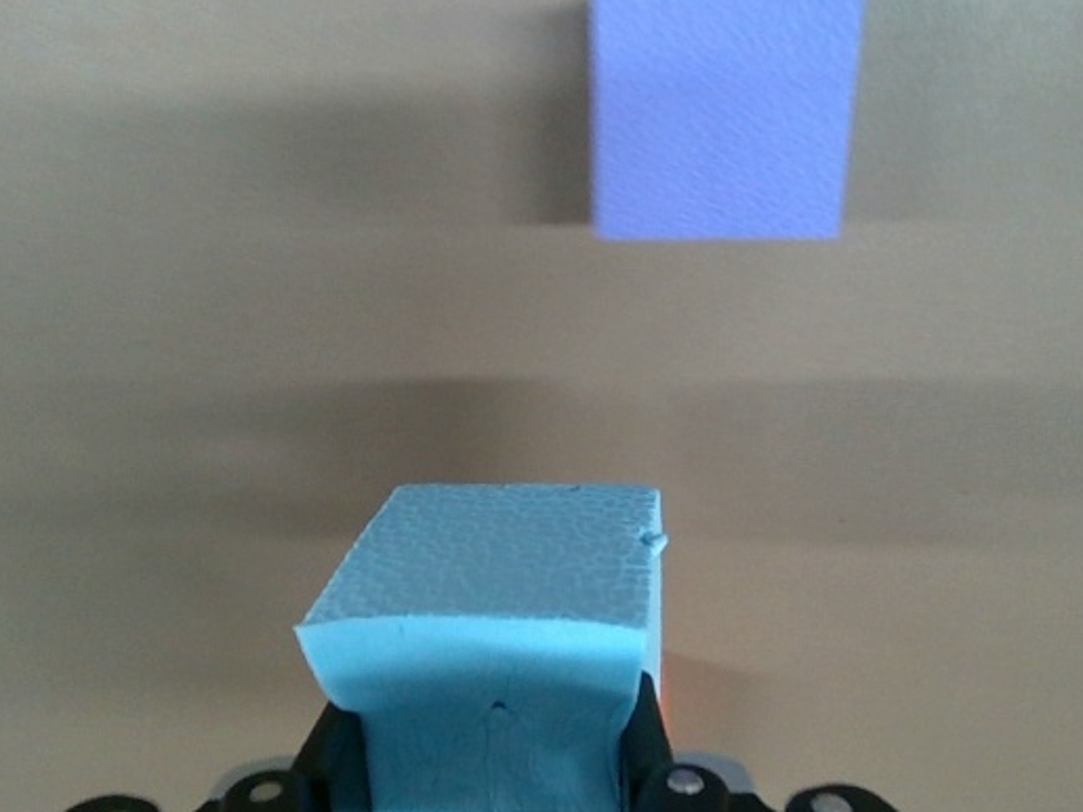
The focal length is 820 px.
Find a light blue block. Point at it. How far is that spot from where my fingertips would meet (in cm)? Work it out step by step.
Where the fingertips would meet: pixel (496, 716), depth ≈ 16.4 cm
Light blue block: pixel (486, 625), depth ≈ 12.8 cm
Forward = object depth - fingertip depth = 12.8 - 16.4 = -3.6 cm
Right of the fingertips ≈ 0.1 cm
Down from the fingertips ≈ -2.7 cm
Straight-line distance = √(forward² + right² + down²) = √((-3.6)² + 0.1² + (-2.7)²) = 4.5 cm
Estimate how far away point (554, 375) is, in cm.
28.5
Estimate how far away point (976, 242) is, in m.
0.252
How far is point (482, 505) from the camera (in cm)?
16.8
